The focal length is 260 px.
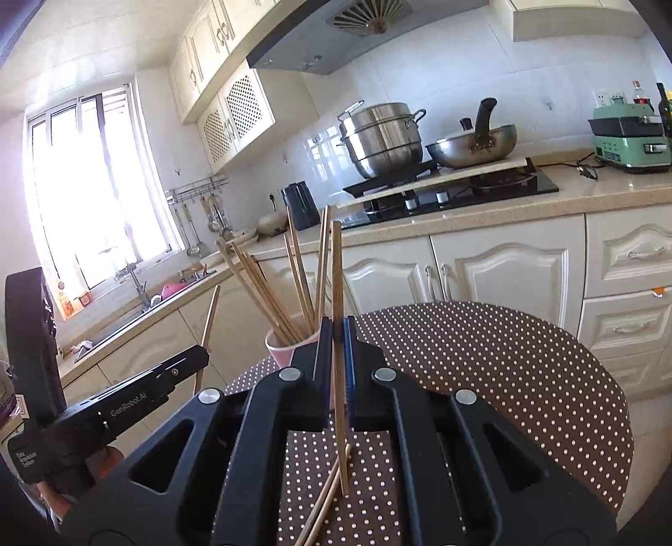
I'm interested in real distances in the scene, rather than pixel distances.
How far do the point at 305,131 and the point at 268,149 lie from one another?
0.319 metres

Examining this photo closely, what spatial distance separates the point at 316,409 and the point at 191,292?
1042mm

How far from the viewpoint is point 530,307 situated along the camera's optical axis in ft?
1.744

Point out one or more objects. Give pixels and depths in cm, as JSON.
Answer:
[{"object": "cup", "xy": [284, 349], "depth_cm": 26.7}, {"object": "table", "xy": [525, 370], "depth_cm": 21.9}]

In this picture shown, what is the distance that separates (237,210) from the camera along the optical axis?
1701 mm

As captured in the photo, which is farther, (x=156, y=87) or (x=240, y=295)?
(x=156, y=87)

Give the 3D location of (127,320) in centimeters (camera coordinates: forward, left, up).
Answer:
(102.5, 113.5, -33.2)

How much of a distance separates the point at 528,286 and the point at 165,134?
2.031 meters

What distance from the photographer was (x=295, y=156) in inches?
60.24

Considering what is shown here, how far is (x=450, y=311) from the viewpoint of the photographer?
15.50 inches

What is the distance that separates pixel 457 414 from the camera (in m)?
0.057

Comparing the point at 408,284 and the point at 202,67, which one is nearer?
the point at 408,284

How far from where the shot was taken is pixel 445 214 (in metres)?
0.608

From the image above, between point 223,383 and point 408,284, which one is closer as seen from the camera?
point 408,284

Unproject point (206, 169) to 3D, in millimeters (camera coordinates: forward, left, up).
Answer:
(1543, 899, 608)

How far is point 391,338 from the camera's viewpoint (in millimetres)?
392

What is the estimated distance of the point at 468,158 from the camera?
63.1cm

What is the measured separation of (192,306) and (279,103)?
1021 millimetres
